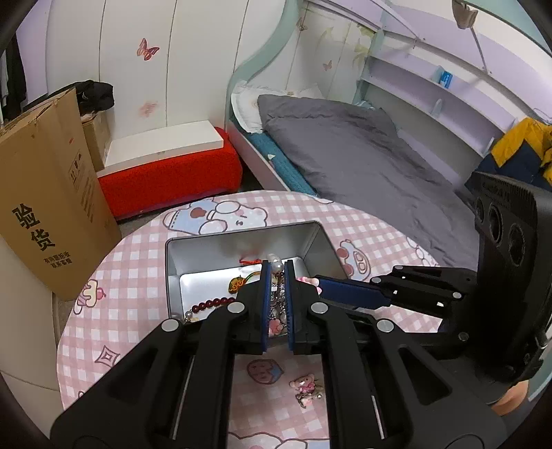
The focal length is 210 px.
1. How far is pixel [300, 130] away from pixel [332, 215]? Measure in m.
0.763 metres
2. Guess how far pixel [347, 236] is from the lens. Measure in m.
0.288 metres
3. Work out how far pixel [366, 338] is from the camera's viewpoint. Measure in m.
0.065 metres
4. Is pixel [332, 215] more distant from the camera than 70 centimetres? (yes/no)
No
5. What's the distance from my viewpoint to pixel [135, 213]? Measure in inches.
37.4 inches
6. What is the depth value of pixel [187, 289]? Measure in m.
0.192 metres
